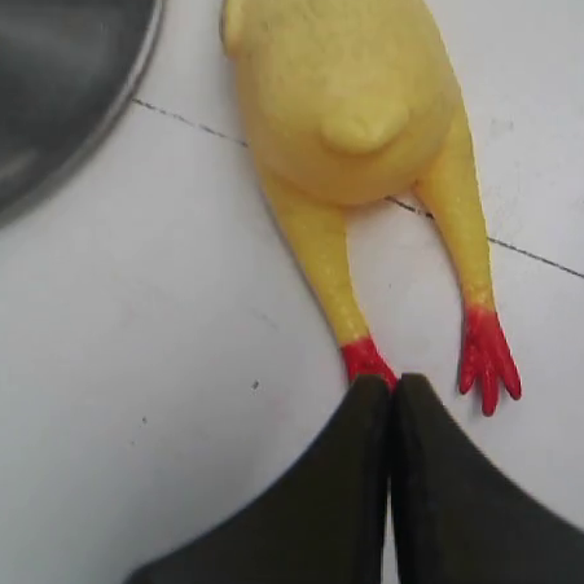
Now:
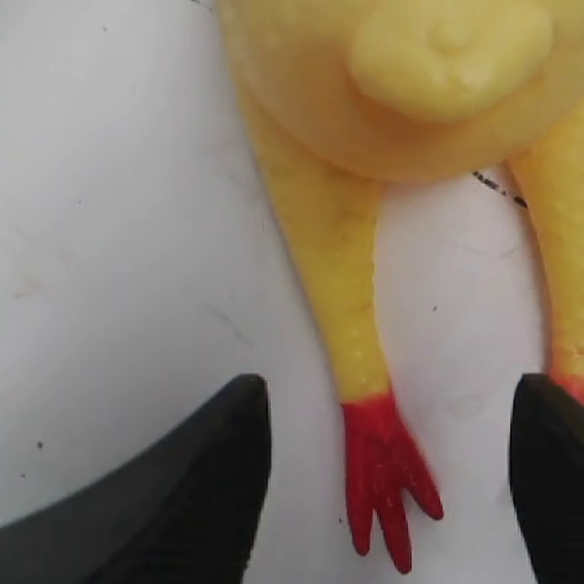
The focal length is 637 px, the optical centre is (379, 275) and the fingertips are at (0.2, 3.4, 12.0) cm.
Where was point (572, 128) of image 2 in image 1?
[443, 164]
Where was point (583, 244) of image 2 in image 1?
[464, 226]
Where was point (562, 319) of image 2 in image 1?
[464, 274]
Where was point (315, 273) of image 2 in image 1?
[314, 267]
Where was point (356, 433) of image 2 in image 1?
[352, 361]
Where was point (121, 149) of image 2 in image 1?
[184, 224]
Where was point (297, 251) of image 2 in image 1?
[302, 257]
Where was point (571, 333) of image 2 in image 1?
[470, 280]
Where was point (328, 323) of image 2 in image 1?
[326, 297]
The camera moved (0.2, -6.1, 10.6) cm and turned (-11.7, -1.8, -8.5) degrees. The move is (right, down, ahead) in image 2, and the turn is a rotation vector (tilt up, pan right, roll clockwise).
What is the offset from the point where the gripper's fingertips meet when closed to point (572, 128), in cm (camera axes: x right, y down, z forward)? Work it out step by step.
Match in image 1: (443, 164)
Lens distortion: small
With the camera's turn undone = (443, 164) rotated by (11.7, 1.8, 8.5) degrees = (494, 36)
Disparity in y = 36 − 128 = -92 px
Pixels from centre = 36 − 275 = -239 px
Depth = (focal length × move down − pixels from centre × move ahead) / disparity = (637 × (-6.1) − (-239) × 10.6) / (-92) = (-3885.7 − (-2533.4)) / (-92) = -1352.3 / (-92) = 14.7 cm
Right of the camera = (x − centre x) × depth / focal length = (572 − 379) × 14.7 / 637 = 4.5 cm
Down from the camera = (y − centre y) × depth / focal length = (128 − 275) × 14.7 / 637 = -3.4 cm
Offset = (right, down, depth) − fingertips = (4.5, -3.4, 14.7) − (0.2, 3.4, 12.0) = (4.3, -6.8, 2.7) cm
Would the fingertips close on that exact spot? no
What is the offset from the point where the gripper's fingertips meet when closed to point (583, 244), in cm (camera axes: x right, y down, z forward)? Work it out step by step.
Match in image 1: (464, 226)
Lens distortion: small
With the camera's turn undone = (464, 226) rotated by (11.7, 1.8, 8.5) degrees = (504, 107)
Disparity in y = 107 − 244 = -137 px
Pixels from centre = 107 − 275 = -168 px
Depth = (focal length × move down − pixels from centre × move ahead) / disparity = (637 × (-6.1) − (-168) × 10.6) / (-137) = (-3885.7 − (-1780.8)) / (-137) = -2104.9 / (-137) = 15.4 cm
Right of the camera = (x − centre x) × depth / focal length = (583 − 379) × 15.4 / 637 = 4.9 cm
Down from the camera = (y − centre y) × depth / focal length = (244 − 275) × 15.4 / 637 = -0.7 cm
Offset = (right, down, depth) − fingertips = (4.9, -0.7, 15.4) − (0.2, 3.4, 12.0) = (4.7, -4.1, 3.4) cm
Would the fingertips close on that exact spot? no
